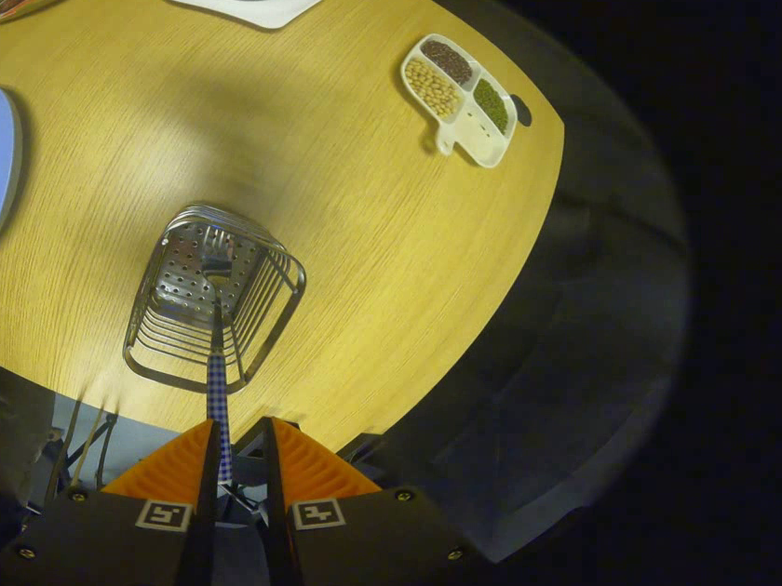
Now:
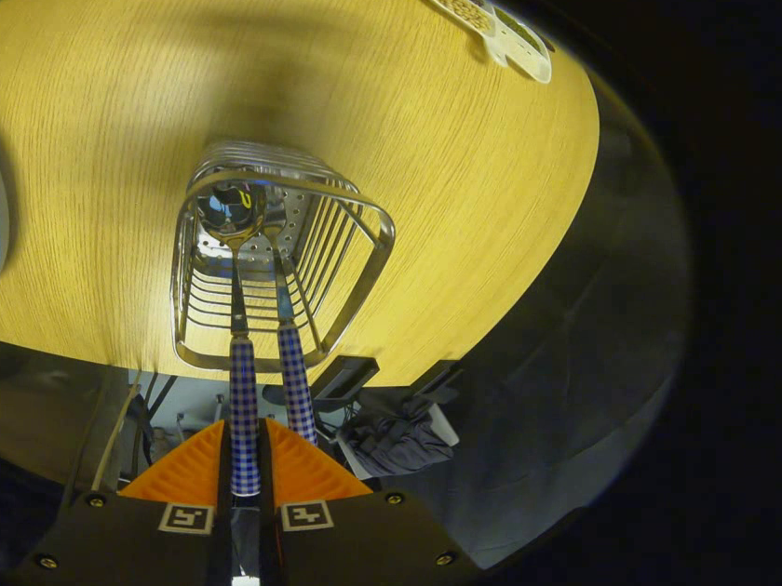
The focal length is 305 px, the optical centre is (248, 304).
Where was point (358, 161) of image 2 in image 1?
[300, 239]
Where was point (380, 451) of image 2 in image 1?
hidden
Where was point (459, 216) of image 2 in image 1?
[384, 294]
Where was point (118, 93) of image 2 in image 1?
[132, 145]
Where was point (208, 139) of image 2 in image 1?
[187, 202]
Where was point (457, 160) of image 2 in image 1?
[388, 245]
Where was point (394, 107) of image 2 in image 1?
[340, 196]
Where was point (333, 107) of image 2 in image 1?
[290, 191]
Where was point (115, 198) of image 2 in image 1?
[99, 232]
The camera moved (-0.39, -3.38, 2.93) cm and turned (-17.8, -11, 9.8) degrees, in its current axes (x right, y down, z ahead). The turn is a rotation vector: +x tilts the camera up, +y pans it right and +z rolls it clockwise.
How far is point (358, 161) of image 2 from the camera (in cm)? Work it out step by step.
Match in image 1: (300, 239)
Lens distortion: too large to triangulate
Depth: about 17.3 cm
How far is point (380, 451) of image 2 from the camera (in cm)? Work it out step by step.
Match in image 1: hidden, so can't triangulate
Depth: about 78.9 cm
